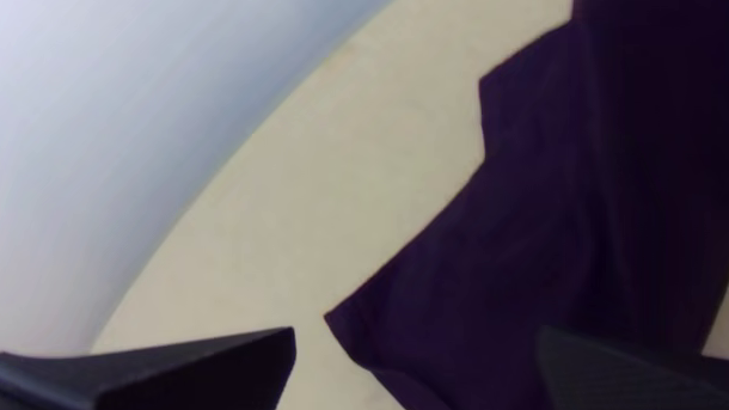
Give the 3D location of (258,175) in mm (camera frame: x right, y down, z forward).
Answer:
(-104, -30, 397)

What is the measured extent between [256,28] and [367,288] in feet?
1.297

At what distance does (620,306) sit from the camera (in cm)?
17.5

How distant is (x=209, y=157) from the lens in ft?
1.817

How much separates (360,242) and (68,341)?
0.628 meters

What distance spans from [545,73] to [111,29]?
468 mm

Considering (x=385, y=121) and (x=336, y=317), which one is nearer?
(x=336, y=317)

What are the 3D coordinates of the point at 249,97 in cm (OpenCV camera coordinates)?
(-16.0, -14.8, 53.9)

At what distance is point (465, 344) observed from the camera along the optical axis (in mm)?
204

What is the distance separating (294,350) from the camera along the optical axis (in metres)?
0.104

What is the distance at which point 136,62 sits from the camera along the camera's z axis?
434 millimetres

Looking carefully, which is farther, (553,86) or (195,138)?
(195,138)

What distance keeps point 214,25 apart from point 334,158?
0.897ft

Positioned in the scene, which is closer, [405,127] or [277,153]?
[405,127]

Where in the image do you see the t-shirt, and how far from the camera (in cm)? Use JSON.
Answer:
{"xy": [492, 299], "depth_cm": 20.7}

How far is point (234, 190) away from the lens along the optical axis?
407 mm

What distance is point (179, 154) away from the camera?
0.530 metres

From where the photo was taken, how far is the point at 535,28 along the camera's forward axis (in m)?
0.305
